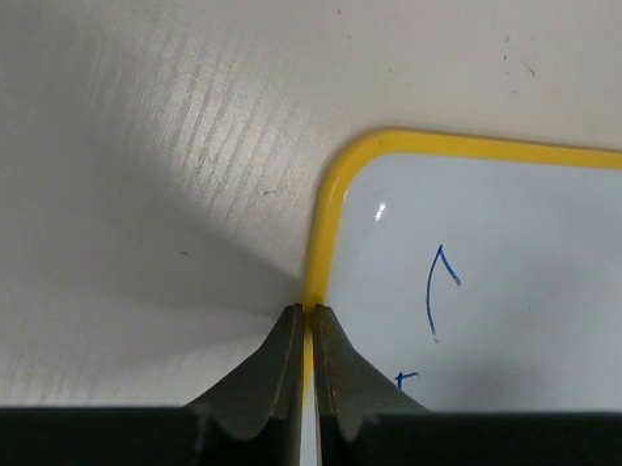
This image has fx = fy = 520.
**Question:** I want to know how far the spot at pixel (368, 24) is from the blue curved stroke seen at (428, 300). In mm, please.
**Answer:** The actual distance between the spot at pixel (368, 24) and the blue curved stroke seen at (428, 300) is close to 86 millimeters.

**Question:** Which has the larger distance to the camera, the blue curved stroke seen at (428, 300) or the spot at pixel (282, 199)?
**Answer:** As for the blue curved stroke seen at (428, 300) and the spot at pixel (282, 199), the farther away is the blue curved stroke seen at (428, 300).

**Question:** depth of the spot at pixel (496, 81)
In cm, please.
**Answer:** The spot at pixel (496, 81) lies at roughly 15.4 centimeters from the camera.

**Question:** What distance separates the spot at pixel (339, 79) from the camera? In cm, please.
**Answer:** The spot at pixel (339, 79) has a depth from the camera of 13.2 centimeters.

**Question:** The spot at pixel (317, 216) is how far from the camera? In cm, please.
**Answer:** From the viewpoint of this photo, the spot at pixel (317, 216) is 14.0 centimeters away.

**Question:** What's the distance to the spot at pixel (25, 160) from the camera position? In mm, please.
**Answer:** The range from the camera to the spot at pixel (25, 160) is 107 millimeters.

